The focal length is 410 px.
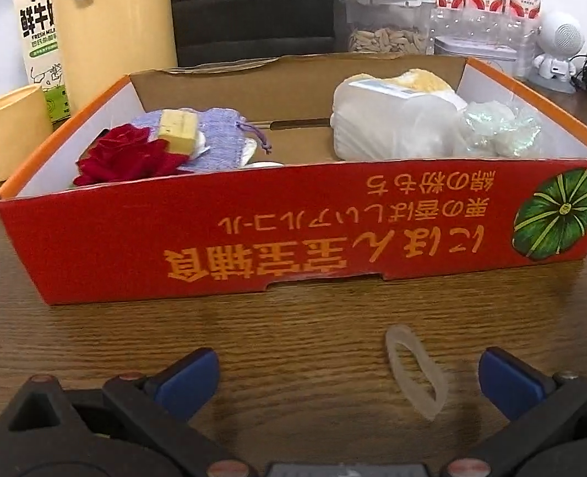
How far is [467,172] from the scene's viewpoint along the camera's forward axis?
0.162 meters

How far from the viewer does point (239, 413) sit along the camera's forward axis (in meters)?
0.151

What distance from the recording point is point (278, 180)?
0.161 m

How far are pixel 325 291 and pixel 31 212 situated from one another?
149 mm

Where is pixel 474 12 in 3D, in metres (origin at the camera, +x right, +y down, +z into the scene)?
(0.250, -0.332, 0.488)

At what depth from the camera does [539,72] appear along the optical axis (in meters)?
0.539

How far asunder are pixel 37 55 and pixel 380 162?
51.5cm

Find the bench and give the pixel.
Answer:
(76,339)

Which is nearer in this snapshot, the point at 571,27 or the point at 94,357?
the point at 94,357

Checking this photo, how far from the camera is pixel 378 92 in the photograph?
0.252m

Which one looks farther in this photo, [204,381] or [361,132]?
[361,132]

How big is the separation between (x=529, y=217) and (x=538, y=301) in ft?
0.144

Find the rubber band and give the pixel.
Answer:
(416, 374)

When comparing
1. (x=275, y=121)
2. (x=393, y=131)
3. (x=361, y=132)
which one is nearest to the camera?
(x=393, y=131)

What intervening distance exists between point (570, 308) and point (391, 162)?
124mm

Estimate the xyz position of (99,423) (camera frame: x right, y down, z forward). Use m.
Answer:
(-0.050, 0.045, 0.087)

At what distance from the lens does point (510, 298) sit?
0.186 m

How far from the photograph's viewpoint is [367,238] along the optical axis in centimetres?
18.3

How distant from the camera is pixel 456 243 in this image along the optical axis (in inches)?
7.41
